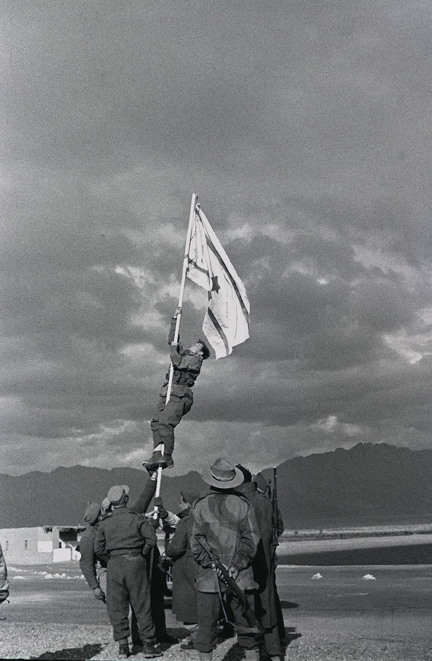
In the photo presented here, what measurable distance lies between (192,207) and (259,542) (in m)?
6.27

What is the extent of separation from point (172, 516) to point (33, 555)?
31.6 meters

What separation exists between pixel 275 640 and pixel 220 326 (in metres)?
5.53

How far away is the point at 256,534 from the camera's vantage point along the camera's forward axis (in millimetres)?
8398

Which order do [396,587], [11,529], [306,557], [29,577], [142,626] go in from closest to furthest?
[142,626], [396,587], [29,577], [11,529], [306,557]

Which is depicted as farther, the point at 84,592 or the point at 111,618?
the point at 84,592

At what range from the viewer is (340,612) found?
45.7 ft

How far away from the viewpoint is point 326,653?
977cm

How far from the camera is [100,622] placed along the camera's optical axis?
1331cm

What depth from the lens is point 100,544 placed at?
9867 millimetres

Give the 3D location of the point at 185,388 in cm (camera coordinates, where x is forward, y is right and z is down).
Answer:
(1186, -45, 86)

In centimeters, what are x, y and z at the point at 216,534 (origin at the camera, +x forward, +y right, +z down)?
(846, 1, 214)

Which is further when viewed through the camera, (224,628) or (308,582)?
(308,582)

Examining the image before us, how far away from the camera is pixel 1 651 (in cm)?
1039

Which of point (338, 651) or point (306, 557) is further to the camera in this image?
point (306, 557)

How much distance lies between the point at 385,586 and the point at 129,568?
10.9 m

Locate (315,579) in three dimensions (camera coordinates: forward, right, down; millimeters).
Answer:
(22281, 2756, 6893)

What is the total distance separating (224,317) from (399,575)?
12334 millimetres

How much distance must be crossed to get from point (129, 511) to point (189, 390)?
2.54m

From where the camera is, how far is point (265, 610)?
30.0 ft

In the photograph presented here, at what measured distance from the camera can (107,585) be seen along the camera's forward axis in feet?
31.9

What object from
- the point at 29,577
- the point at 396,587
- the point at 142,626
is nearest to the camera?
the point at 142,626

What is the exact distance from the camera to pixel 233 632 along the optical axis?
1107 centimetres
